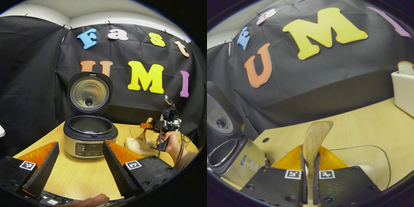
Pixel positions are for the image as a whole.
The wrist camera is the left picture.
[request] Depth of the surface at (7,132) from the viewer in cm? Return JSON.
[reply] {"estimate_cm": 43.6}
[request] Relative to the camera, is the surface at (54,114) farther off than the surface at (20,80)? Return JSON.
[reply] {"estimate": true}
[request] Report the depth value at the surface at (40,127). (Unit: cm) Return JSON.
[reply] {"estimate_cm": 74.9}
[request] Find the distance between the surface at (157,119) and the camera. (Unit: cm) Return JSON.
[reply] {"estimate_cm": 70.7}
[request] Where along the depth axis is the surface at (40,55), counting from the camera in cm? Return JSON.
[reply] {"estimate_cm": 62.3}
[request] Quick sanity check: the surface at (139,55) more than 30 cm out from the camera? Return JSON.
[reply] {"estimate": true}
